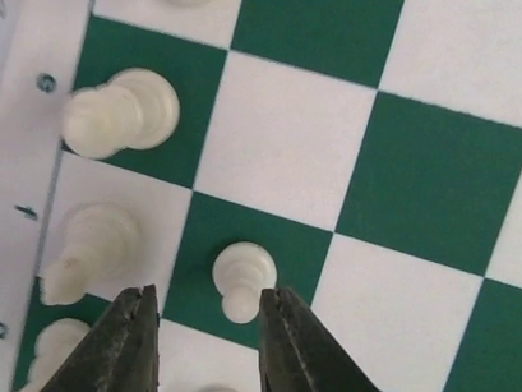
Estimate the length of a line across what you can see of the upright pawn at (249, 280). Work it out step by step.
True size ~ 1.5 cm
Endpoints: (217, 290), (276, 272)
Size in the image = sqrt((276 - 217)**2 + (290 - 272)**2) = 62 px
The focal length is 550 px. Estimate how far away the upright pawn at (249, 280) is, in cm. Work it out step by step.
Distance = focal length * true size / size in the image = 550 * 1.5 / 62 = 13.3 cm
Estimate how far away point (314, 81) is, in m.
0.134
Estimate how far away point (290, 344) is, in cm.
6.9
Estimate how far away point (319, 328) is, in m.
0.073
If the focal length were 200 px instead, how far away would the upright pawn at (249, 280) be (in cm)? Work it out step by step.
Distance = focal length * true size / size in the image = 200 * 1.5 / 62 = 4.8 cm
